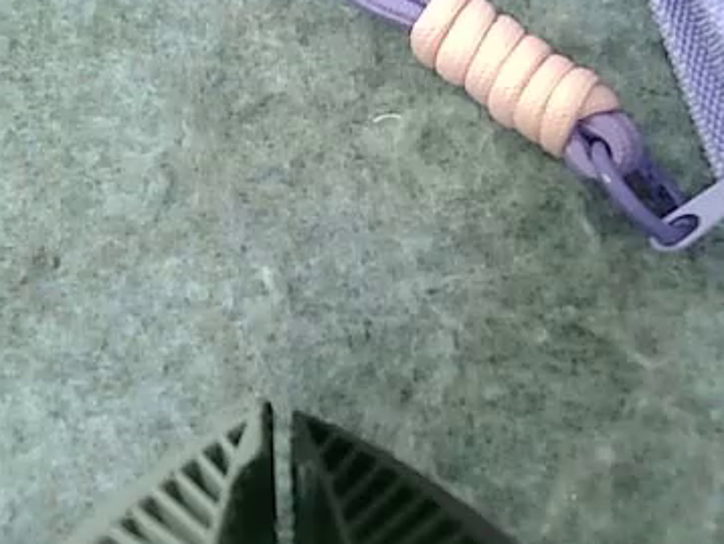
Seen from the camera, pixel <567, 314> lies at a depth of 15.5 cm.
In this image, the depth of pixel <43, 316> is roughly 15.9 cm.
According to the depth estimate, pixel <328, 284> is 15.9 cm from the camera.
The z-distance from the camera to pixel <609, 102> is 14.7 cm.
